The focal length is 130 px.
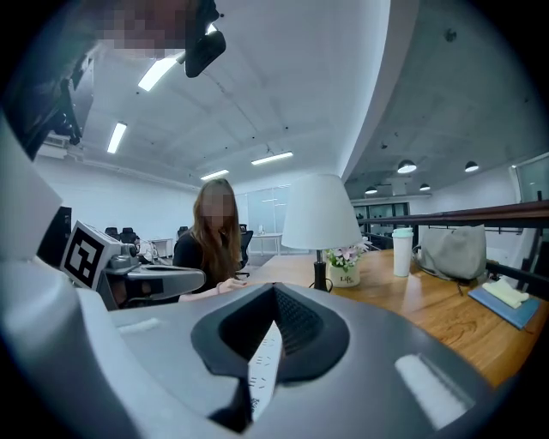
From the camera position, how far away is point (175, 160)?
4.029m

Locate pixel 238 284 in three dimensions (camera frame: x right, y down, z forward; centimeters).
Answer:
(-13.1, 23.2, 42.4)

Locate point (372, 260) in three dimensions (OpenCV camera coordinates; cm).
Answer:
(56.2, 23.7, 62.5)

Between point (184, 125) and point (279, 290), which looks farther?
point (184, 125)

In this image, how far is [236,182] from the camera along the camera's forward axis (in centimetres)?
508.0

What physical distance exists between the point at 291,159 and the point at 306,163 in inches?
22.44

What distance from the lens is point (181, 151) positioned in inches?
141.55

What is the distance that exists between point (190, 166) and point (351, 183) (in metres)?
7.031

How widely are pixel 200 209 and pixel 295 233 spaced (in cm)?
47.5

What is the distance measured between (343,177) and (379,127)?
5.110 ft

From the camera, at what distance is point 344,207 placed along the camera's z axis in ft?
0.866

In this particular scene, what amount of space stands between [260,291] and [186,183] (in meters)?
5.676

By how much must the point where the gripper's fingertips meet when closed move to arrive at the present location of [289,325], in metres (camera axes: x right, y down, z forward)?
(0.018, 0.026, -0.027)

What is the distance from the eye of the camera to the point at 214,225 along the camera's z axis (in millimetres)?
571

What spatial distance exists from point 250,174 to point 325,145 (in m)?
2.890

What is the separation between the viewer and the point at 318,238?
249 millimetres

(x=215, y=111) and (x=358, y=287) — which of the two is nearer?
(x=358, y=287)

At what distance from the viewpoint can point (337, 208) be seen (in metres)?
0.260

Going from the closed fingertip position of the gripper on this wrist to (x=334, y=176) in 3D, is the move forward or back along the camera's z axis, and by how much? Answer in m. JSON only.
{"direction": "forward", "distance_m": 0.179}

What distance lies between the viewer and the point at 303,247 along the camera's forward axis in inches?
10.29

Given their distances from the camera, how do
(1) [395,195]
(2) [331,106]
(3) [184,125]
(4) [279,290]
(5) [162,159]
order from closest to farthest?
(4) [279,290] → (2) [331,106] → (3) [184,125] → (5) [162,159] → (1) [395,195]

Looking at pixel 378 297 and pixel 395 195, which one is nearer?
pixel 378 297

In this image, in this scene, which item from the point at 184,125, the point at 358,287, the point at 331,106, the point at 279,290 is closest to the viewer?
the point at 279,290

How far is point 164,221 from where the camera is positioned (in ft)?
12.481

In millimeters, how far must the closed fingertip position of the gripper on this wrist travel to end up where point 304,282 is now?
469

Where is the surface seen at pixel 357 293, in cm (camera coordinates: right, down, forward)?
(27.5, 24.9, 35.5)

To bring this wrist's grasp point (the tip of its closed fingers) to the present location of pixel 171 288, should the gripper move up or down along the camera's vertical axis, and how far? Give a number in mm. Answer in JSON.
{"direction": "down", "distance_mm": 29}
